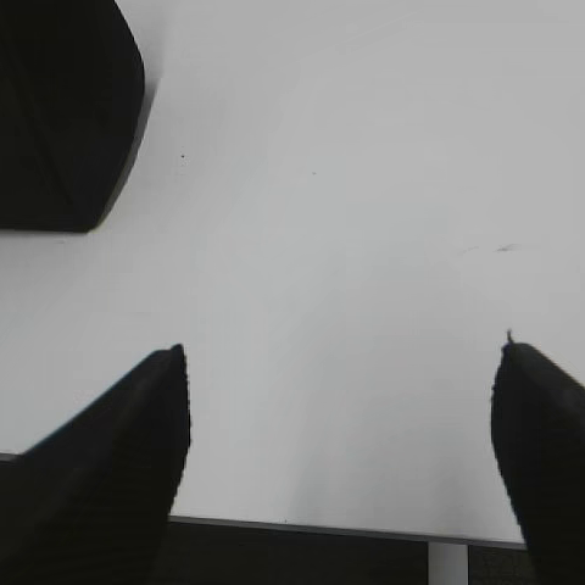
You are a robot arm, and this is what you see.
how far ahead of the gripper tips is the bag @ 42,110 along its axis 0.250 metres
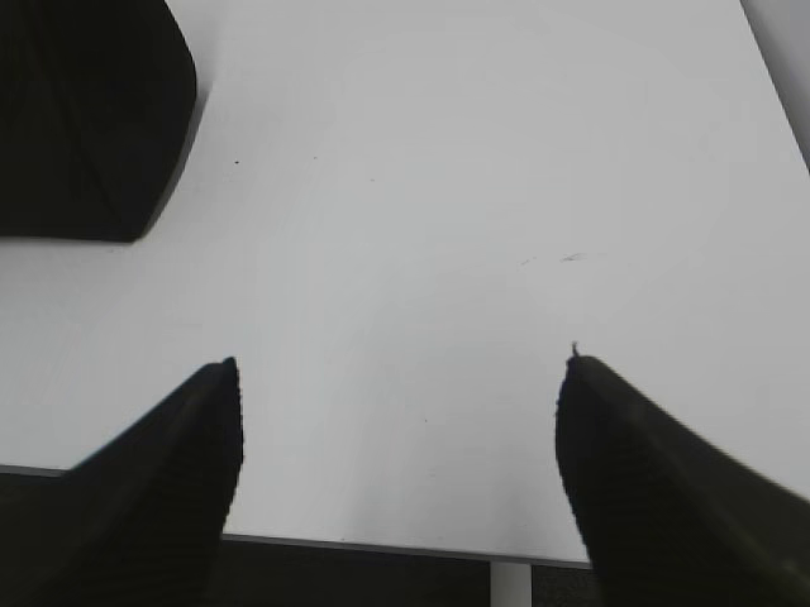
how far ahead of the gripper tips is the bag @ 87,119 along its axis 0.250 metres
